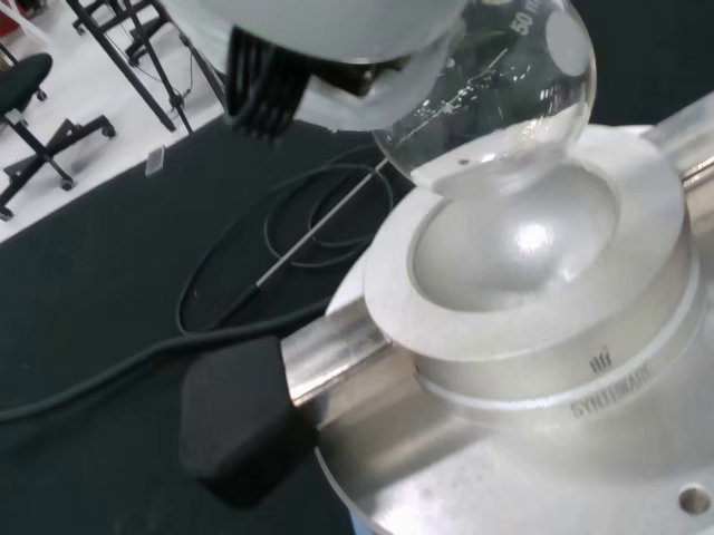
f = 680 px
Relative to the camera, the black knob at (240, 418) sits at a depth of 16.9 cm.
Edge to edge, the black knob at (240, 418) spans 3.1 cm.
